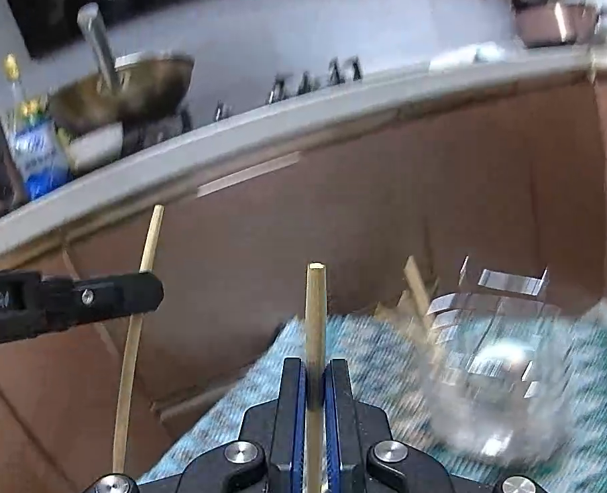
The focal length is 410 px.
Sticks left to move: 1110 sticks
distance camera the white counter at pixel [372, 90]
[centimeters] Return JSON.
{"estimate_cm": 61.2}
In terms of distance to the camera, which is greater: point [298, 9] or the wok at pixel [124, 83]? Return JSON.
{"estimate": "point [298, 9]"}
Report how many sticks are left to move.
1110 sticks
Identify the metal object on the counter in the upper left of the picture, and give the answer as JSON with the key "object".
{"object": "pan"}
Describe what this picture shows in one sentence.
A tilted view of a kitchen shows a black gripper holding a thin wooden stick, with another stick in a second black gripper at the left, a clear container on a blue and white patterned cloth, and a pan on the counter behind.
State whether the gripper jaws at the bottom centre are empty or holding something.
Holding something
